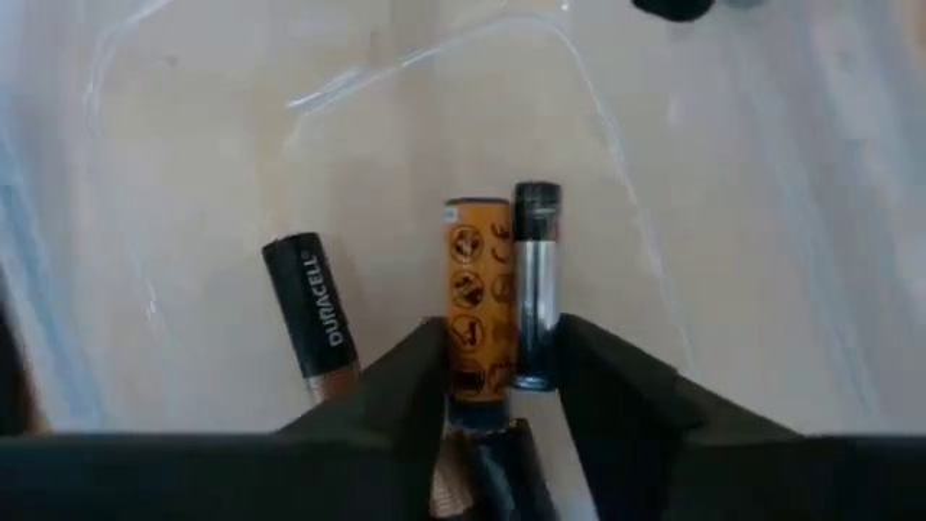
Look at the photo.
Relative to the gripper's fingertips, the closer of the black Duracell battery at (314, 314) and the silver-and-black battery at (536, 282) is the silver-and-black battery.
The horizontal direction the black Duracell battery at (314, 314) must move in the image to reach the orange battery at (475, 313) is right.
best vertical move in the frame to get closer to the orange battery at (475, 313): up
